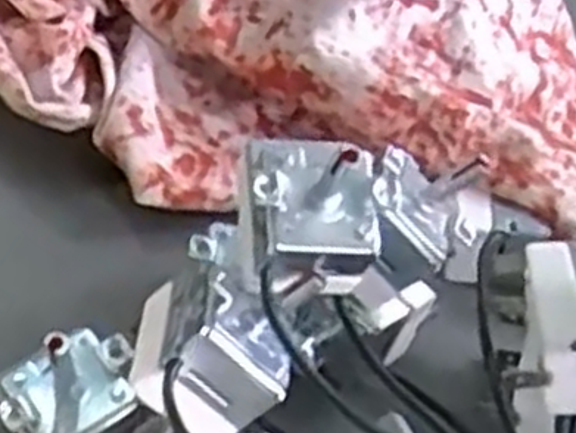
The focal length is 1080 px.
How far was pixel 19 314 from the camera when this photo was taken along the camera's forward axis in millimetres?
325

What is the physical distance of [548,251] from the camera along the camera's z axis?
0.948 feet

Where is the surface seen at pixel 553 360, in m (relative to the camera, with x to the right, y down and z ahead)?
(0.064, 0.035, 0.270)

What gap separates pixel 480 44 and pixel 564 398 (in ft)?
0.422

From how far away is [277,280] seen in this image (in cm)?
25.9

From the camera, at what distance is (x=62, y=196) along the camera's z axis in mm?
355

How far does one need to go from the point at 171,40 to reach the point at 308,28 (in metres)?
0.054

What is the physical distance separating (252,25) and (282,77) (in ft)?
0.076

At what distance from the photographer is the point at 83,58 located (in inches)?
14.14

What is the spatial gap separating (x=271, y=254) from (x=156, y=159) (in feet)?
0.331

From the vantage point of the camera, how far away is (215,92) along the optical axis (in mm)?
374

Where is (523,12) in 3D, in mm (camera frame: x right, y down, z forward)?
(81, -70, 372)

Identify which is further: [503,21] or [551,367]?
[503,21]

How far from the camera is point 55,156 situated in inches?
14.34

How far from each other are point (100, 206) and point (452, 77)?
0.124 metres

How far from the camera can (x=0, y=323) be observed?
1.061 feet

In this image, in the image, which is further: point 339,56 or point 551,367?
point 339,56

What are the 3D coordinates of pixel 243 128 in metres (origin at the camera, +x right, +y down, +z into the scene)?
(-0.015, -0.030, 0.365)

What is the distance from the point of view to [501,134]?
0.341 m

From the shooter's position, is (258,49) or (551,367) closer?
(551,367)

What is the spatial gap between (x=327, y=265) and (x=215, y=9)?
13.3cm
